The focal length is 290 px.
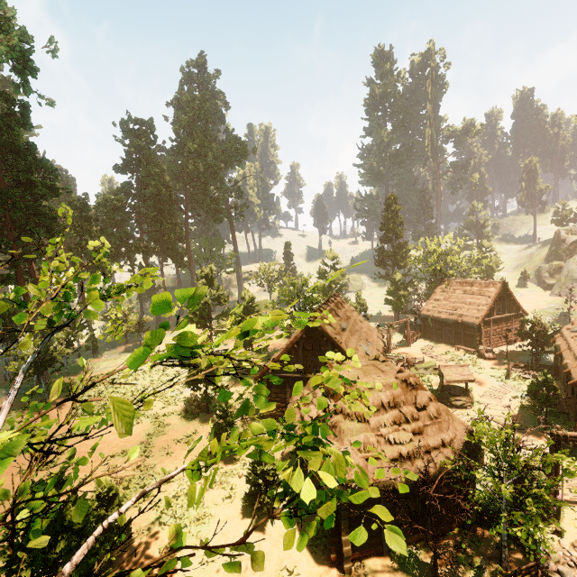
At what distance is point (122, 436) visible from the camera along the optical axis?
491cm

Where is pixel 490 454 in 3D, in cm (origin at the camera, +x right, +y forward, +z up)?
(1159, 1652, -952)

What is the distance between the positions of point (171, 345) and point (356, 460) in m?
10.4

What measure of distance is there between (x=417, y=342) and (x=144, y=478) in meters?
33.8

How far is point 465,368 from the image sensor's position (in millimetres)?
22141

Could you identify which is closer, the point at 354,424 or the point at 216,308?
the point at 354,424

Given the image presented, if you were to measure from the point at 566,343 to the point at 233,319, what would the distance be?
30.3 m

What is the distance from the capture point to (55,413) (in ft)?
79.6

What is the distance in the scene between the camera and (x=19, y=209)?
27.4m

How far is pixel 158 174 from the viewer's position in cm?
5141

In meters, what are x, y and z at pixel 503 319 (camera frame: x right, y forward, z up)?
(25.69, 34.47, -3.72)

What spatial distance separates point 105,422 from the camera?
796 cm

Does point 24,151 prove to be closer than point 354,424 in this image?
No

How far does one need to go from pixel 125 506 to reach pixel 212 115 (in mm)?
72743

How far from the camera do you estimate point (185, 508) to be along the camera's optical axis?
47.7 ft

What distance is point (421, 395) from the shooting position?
12562mm

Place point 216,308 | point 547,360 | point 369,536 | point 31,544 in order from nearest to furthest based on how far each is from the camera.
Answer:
1. point 31,544
2. point 369,536
3. point 547,360
4. point 216,308

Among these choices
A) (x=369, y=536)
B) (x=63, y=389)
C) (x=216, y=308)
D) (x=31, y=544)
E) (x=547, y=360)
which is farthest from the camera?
(x=216, y=308)

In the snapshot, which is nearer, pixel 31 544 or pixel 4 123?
pixel 31 544

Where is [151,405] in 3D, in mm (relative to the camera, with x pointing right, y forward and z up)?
(-2258, 4738, -1918)

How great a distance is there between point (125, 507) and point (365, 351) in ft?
61.1

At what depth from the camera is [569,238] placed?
54.4 metres

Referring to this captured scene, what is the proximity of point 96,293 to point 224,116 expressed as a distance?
7226 cm
